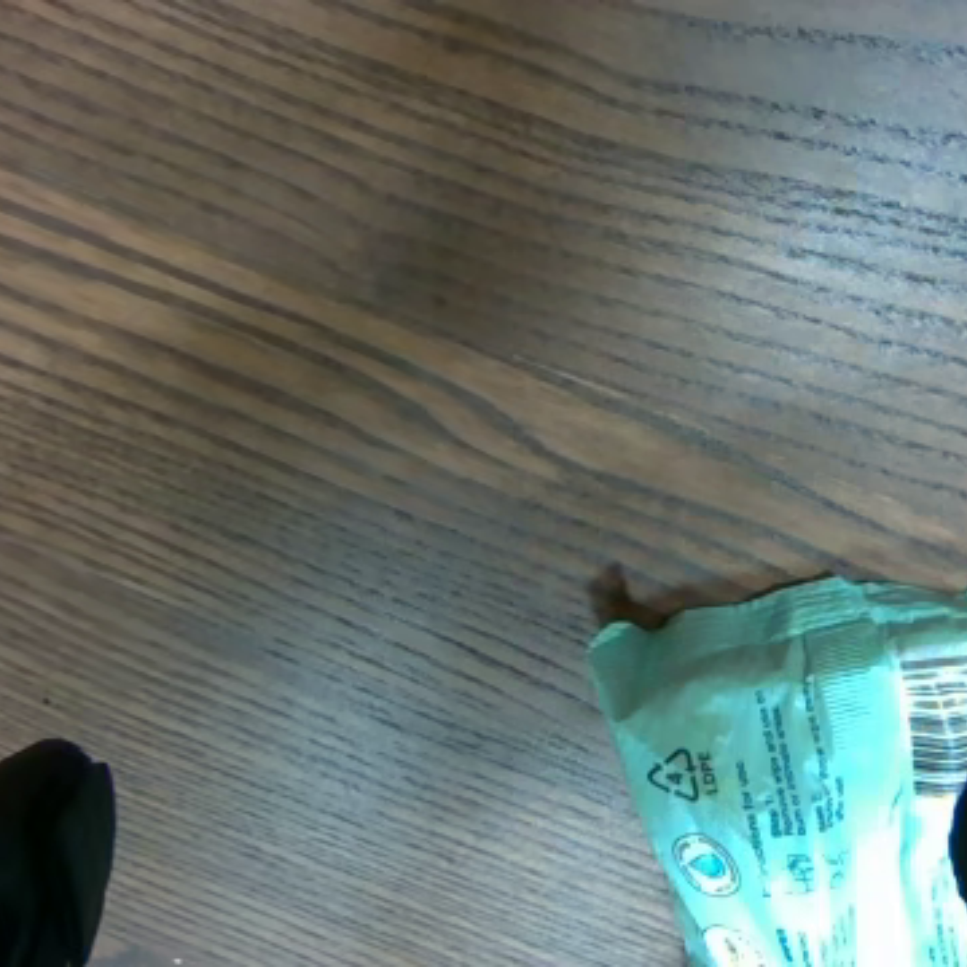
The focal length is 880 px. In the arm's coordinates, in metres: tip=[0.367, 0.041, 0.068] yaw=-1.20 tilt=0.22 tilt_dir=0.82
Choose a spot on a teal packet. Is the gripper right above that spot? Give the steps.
Teal packet: at (809, 707)
Where the gripper would land: (548, 563)
Error right in the picture ≈ 0.046 m
Error up in the picture ≈ -0.016 m
Picture right, in the arm's axes = (cos(yaw), sin(yaw)) = (cos(-1.20), sin(-1.20)) = (0.362, -0.932)
Picture up, in the arm's axes = (-sin(yaw), cos(yaw)) = (0.932, 0.362)
Move = error right × picture right + error up × picture up = 0.046 × (0.362, -0.932) + (-0.016) × (0.932, 0.362) = (0.002, -0.049) m
New position = tip + move = (0.367, 0.041) + (0.002, -0.049) = (0.369, -0.008) m
Distance to move = √(0.002² + (-0.049)²) = 0.049 m
Lined up (within 0.02 m)? 0.049 ≥ 0.02, so no
